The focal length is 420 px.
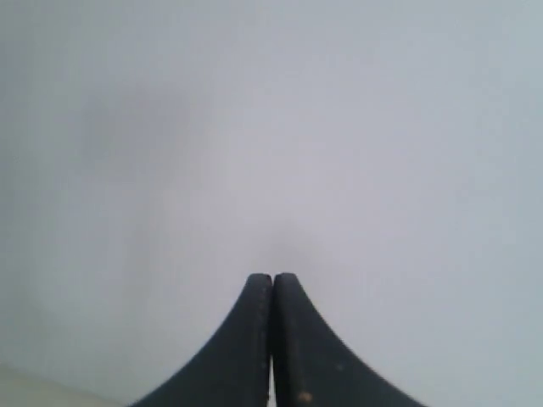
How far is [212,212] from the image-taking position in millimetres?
568

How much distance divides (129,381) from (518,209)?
1.876 feet

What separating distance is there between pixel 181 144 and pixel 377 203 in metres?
0.270

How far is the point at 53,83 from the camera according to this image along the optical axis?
1.947 ft

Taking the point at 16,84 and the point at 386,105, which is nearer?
the point at 386,105

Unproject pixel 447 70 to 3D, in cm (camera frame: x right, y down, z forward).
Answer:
(20.6, -13.7, 49.2)

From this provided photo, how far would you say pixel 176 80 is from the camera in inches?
21.99

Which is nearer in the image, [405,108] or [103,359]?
[405,108]

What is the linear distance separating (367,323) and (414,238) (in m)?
0.126

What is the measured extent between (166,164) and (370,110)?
27.8cm

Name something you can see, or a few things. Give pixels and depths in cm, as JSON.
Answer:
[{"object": "pale wall", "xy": [271, 127], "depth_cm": 54.0}]

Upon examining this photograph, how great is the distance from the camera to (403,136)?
20.02 inches

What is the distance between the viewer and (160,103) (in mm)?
566

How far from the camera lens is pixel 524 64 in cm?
47.5

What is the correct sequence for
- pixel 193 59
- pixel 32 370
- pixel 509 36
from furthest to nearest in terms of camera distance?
1. pixel 32 370
2. pixel 193 59
3. pixel 509 36

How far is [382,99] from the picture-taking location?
20.05 inches

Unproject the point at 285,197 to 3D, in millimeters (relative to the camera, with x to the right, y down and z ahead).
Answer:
(20, 13, 546)

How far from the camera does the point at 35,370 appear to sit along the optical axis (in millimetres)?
650
